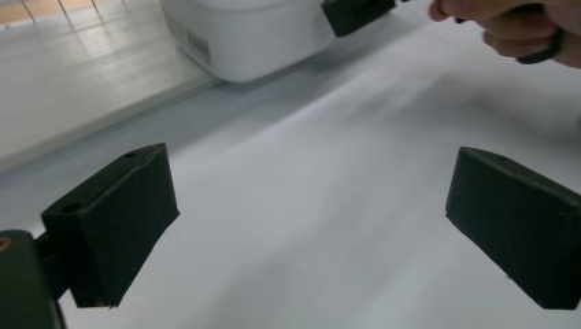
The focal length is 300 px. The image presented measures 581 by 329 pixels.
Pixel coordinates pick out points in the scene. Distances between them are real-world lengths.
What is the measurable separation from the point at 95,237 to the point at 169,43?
0.736ft

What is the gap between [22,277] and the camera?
0.050 meters

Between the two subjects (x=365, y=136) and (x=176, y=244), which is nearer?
(x=176, y=244)

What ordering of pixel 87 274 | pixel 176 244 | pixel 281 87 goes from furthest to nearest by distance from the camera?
pixel 281 87 > pixel 176 244 > pixel 87 274

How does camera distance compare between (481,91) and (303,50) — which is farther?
(481,91)

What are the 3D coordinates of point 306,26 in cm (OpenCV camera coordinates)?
(1.0, -9.3, 20.0)

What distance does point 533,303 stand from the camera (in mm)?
144

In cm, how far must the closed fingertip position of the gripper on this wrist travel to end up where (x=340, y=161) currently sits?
8.6

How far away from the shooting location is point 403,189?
0.183 m

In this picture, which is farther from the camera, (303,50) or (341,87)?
(341,87)

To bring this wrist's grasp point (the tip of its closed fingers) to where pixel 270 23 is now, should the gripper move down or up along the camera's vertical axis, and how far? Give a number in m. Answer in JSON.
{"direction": "up", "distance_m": 0.090}

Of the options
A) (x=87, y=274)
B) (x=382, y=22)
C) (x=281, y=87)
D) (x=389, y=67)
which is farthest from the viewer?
(x=382, y=22)

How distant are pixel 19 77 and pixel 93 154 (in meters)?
0.088

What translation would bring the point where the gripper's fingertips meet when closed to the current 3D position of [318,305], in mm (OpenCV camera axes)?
(3, 63, 26)

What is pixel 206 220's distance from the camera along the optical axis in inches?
6.37

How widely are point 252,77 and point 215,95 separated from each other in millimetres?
39

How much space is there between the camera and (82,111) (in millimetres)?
187

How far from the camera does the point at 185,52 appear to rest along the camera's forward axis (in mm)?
233

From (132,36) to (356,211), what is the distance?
0.233 meters

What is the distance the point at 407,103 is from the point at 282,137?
0.108 meters

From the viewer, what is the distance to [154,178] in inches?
3.26

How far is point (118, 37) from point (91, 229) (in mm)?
244

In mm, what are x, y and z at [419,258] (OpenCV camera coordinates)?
(68, 49, 155)

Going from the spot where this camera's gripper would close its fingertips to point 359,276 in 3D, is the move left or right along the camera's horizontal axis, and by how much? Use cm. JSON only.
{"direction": "right", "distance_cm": 2.4}

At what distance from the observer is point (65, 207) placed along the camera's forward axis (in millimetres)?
61

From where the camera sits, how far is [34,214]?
0.158 m

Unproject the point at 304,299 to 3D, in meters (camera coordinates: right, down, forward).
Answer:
(0.007, 0.063, 0.139)
